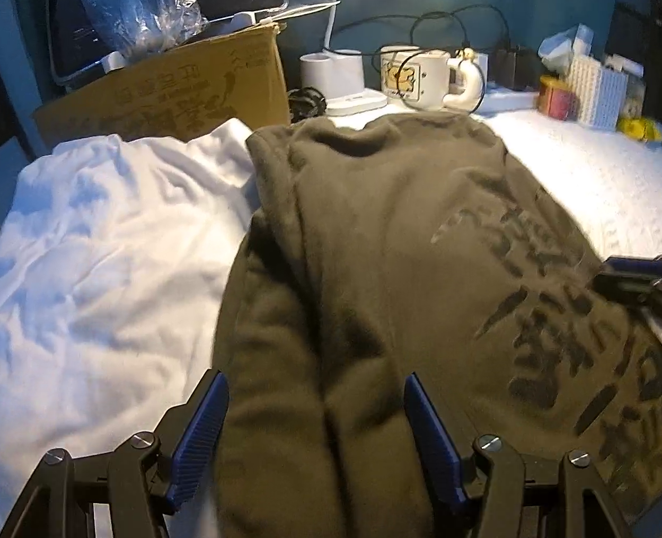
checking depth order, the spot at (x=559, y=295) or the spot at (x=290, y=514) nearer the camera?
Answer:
The spot at (x=290, y=514)
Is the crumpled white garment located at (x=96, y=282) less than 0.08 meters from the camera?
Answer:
No
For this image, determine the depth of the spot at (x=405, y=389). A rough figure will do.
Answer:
0.10 meters
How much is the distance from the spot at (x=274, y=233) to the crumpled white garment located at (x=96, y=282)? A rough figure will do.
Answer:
0.10 meters
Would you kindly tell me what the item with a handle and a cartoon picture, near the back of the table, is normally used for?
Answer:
It is normally used for holding drinks.
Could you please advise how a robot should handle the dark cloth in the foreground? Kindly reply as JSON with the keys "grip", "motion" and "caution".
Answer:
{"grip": "pinch a fold of the fabric gently but firmly", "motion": "lift slowly and smoothly", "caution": "avoid catching the white fabric next to it"}
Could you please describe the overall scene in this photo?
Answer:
Two dark gripper jaws with blue pads are at a dark olive-brown piece of fabric with darker markings, which lies on a table beside crumpled white fabric. Behind them are a cardboard box, a mug, some cables and various small items. Part of another dark device is visible at the right edge.
